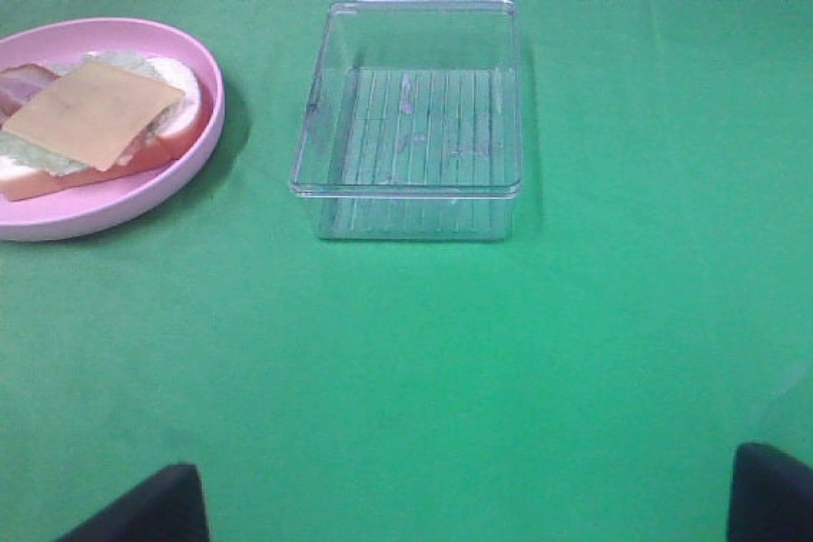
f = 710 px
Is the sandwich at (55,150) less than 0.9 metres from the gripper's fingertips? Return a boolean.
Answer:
true
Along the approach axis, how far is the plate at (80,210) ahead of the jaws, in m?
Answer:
0.322 metres
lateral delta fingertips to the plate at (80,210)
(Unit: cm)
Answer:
21.5 centimetres to the left
